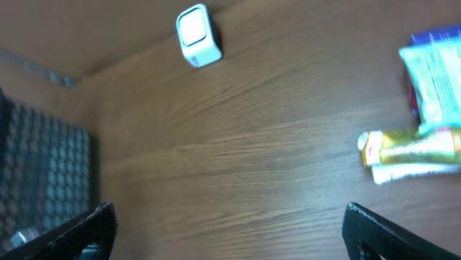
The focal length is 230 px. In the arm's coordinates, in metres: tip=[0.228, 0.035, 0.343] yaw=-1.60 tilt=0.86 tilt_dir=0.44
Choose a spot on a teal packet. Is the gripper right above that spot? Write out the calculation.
Teal packet: at (433, 58)
Going straight down, the gripper lands at: (325, 207)
Error right in the image ≈ 0.167 m
Error up in the image ≈ 0.194 m
Image right, in the arm's axes = (cos(yaw), sin(yaw)) = (cos(-1.60), sin(-1.60)) = (-0.029, -1.000)
Image up, in the arm's axes = (-sin(yaw), cos(yaw)) = (1.000, -0.029)
Move = error right × image right + error up × image up = 0.167 × (-0.029, -1.000) + 0.194 × (1.000, -0.029) = (0.189, -0.173) m
Target = tip + move = (0.228, 0.035) + (0.189, -0.173) = (0.417, -0.138) m
Length of the move = √(0.189² + (-0.173)²) = 0.256 m
Lined up (within 0.02 m)? 0.256 ≥ 0.02, so no
